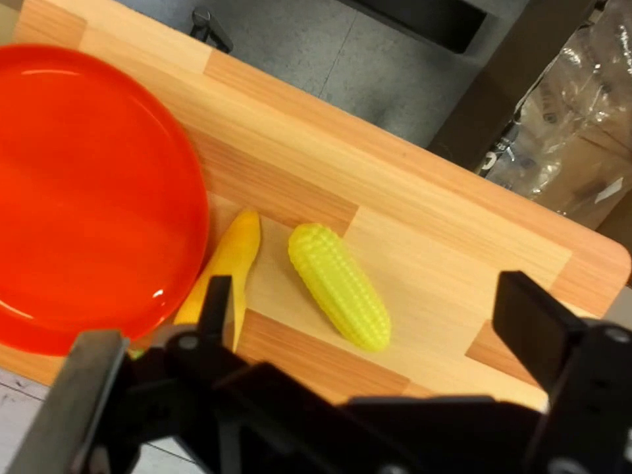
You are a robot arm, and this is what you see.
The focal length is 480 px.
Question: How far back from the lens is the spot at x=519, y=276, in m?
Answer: Looks like 0.154m.

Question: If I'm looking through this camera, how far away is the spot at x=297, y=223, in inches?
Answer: About 12.0in.

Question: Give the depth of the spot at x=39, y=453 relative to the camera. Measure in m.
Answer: Close to 0.078m.

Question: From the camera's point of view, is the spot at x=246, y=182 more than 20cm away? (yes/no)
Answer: yes

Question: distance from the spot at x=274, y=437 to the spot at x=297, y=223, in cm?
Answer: Looks like 22.7cm.

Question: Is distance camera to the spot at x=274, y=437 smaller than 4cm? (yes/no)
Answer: no

